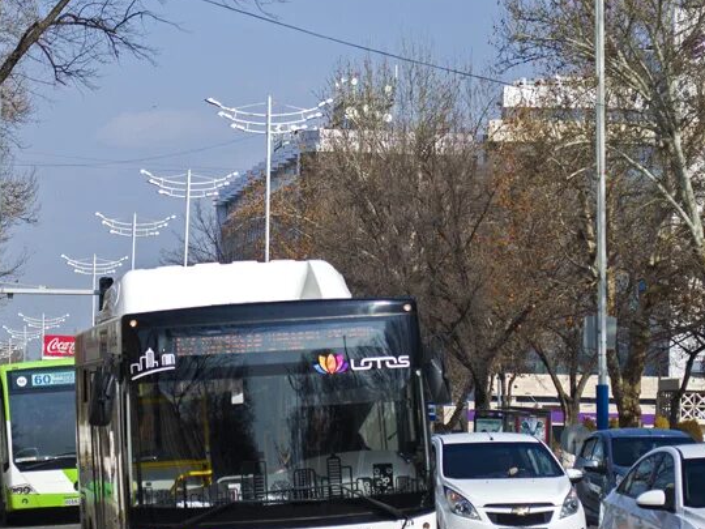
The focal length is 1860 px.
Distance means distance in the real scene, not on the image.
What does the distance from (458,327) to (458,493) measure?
23.5 metres

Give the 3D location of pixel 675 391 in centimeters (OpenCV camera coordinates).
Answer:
(1245, 490, 7248)

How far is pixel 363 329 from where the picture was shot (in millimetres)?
15233

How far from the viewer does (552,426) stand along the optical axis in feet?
191

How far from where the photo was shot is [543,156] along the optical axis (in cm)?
4591

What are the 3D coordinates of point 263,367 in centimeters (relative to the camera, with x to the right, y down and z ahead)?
(-72, 83, 1499)

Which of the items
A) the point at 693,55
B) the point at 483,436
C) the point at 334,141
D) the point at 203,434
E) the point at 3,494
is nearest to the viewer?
the point at 203,434

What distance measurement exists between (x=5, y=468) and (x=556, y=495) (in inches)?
603

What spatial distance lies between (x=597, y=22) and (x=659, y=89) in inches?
177

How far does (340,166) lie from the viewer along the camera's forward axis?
51.4m

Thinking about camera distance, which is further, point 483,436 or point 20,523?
point 20,523

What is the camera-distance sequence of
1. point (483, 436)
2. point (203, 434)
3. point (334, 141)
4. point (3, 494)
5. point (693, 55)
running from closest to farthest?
point (203, 434) < point (483, 436) < point (3, 494) < point (693, 55) < point (334, 141)

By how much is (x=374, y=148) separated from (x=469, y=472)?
92.2 feet

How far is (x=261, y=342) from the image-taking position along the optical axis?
49.3ft

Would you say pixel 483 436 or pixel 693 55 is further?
pixel 693 55

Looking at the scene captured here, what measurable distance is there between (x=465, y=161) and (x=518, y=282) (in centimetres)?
397

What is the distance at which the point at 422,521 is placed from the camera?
14895 millimetres

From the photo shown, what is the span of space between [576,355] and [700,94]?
2372cm

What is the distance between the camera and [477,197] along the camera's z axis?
46.0 m

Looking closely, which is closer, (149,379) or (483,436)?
(149,379)

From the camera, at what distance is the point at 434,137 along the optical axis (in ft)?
157

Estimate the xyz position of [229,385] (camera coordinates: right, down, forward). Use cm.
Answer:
(-99, 98, 1492)

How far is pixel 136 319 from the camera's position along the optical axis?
49.2 ft
